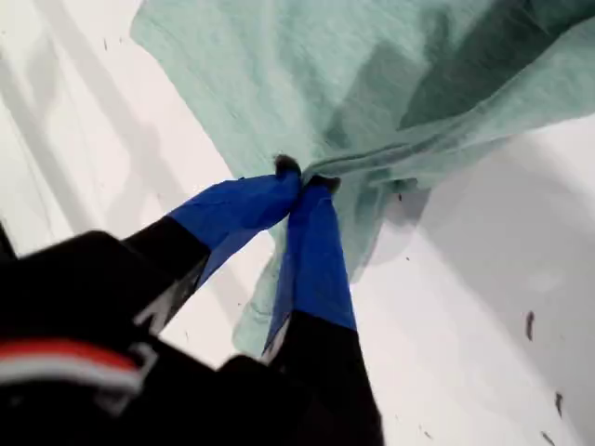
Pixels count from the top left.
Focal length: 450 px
Q: Locate the table and estimate the distance from the camera (cm). If it isn't there, say "absent".
A: 483,308, 21.8 centimeters
Q: What is the true 3D distance from the point at 536,316 to the point at 511,32 (cm)? Reply in plain English.
A: Close to 12.0 centimeters.
Q: Distance from the point at 111,17 to the point at 566,177 (cm)? Reply in plain English.
A: Best guess: 38.4 centimeters.
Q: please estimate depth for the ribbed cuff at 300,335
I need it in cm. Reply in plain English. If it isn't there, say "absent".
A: absent
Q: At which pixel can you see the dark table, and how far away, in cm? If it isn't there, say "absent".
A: absent
